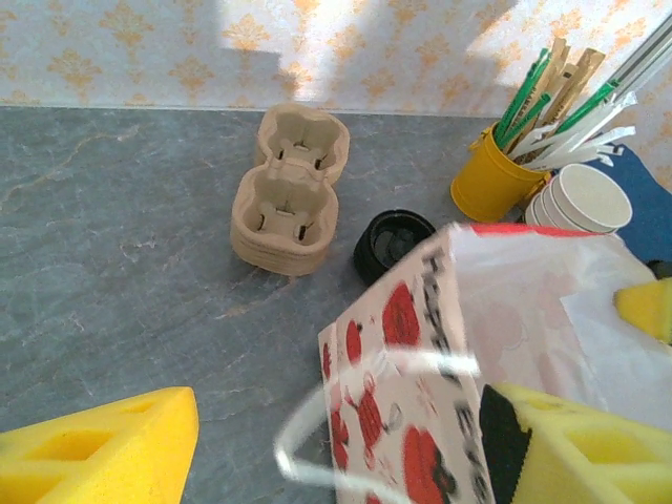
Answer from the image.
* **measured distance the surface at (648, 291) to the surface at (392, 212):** 11.5 inches
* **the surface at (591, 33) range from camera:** 26.8 inches
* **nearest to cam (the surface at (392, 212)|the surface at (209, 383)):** The surface at (209, 383)
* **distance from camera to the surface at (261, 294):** 18.4 inches
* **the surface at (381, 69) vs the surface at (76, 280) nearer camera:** The surface at (76, 280)
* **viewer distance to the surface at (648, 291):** 8.6 inches
